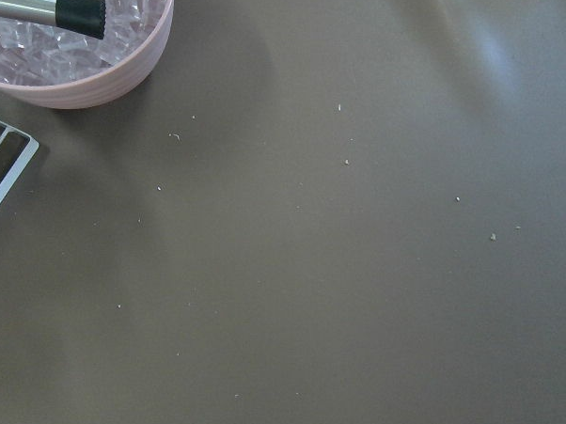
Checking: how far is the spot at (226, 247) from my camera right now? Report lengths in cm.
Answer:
39.9 centimetres.
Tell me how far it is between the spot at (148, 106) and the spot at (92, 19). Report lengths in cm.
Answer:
9.6 centimetres.
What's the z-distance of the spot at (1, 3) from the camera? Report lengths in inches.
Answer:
13.3 inches.
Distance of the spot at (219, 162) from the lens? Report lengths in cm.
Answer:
42.1 centimetres.
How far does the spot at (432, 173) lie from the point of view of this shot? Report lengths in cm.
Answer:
43.4 centimetres.
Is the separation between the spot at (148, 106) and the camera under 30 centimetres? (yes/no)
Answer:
No.
